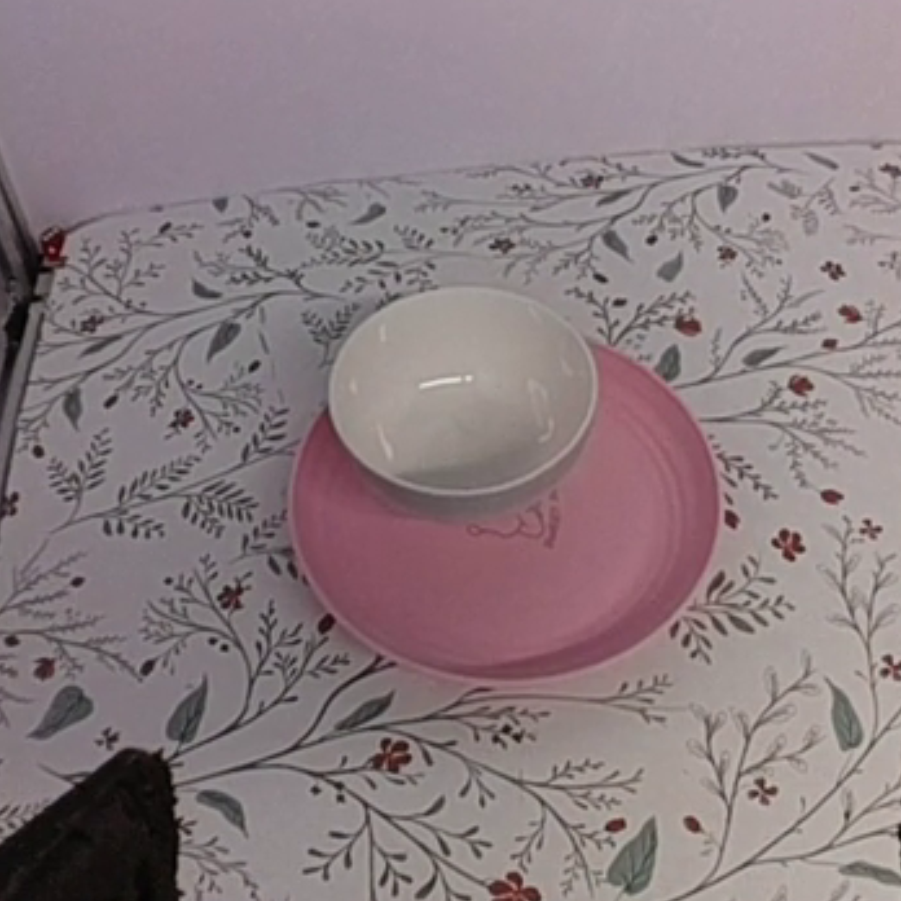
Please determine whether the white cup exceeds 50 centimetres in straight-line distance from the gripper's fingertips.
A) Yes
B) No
B)
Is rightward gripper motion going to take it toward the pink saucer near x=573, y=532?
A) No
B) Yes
B)
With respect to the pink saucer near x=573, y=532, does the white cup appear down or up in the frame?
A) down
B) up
B)
